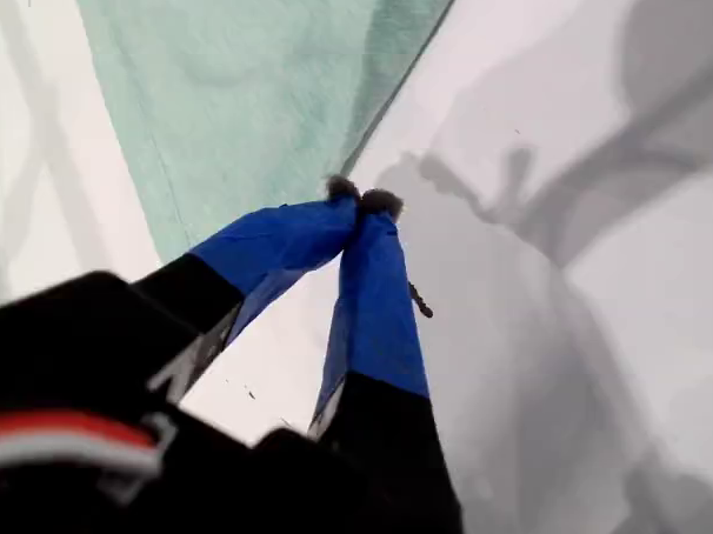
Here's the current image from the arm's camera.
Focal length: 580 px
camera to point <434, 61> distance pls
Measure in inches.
It's roughly 6.0 inches from the lens.

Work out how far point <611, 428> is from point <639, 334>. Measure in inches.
Roughly 1.1 inches in a straight line.

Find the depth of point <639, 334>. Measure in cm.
The depth is 13.7 centimetres.

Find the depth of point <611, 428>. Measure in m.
0.148 metres from the camera.

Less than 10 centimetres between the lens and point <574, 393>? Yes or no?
no

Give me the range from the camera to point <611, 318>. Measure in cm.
I'd say 14.0 centimetres.

